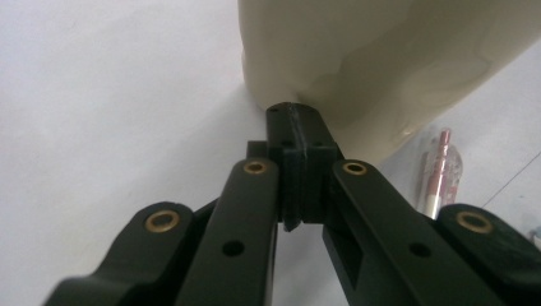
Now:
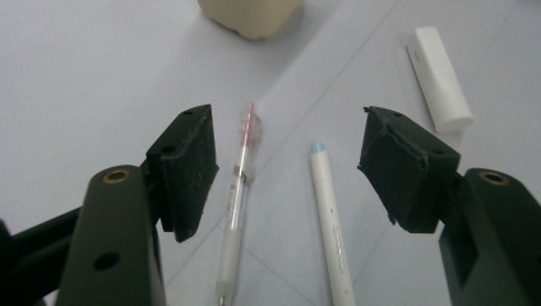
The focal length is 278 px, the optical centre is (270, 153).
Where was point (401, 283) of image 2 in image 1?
out of view
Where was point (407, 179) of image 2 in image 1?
on the gripper
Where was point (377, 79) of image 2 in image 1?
out of view
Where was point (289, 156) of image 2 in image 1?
hidden
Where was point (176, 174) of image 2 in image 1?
on the gripper
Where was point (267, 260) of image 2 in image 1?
out of view
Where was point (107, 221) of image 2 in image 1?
on the gripper
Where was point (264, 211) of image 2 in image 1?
out of view
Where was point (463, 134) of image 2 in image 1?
out of view
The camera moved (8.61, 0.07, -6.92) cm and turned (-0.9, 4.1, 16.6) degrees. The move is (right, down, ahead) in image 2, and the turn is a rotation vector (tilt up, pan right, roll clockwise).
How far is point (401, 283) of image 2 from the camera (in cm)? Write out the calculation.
Match in image 1: out of view, so can't triangulate
Estimated depth ≈ 17.3 cm
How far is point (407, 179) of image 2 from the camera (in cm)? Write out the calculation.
Match in image 1: it moves with the camera, so can't triangulate
Estimated depth ≈ 8.4 cm
